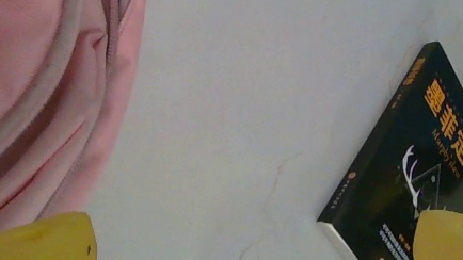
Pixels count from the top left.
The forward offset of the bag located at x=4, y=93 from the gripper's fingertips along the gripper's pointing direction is 73 mm.
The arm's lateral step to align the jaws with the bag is 97 mm left.
